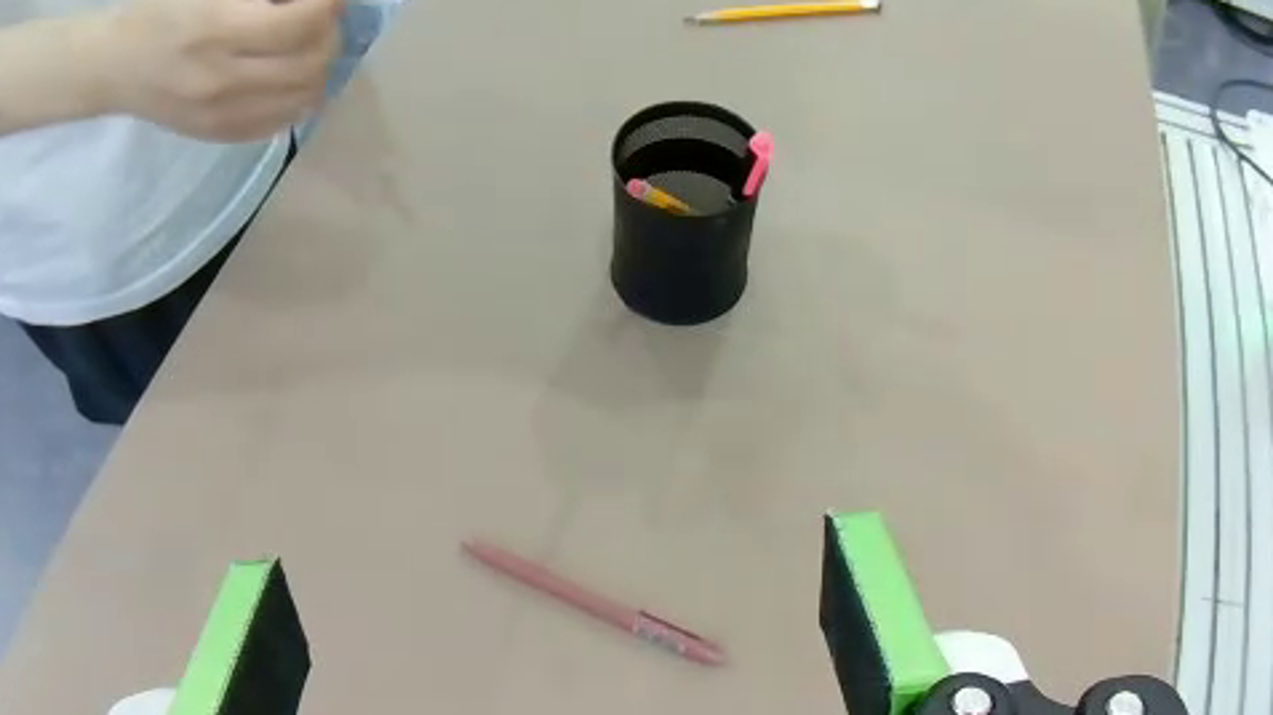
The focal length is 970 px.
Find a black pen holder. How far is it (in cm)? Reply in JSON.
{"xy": [679, 265], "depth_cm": 51.3}
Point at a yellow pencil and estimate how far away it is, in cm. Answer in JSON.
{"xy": [796, 6], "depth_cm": 71.3}
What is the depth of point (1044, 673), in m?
0.418
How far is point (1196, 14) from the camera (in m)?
2.127
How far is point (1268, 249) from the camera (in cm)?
71.7
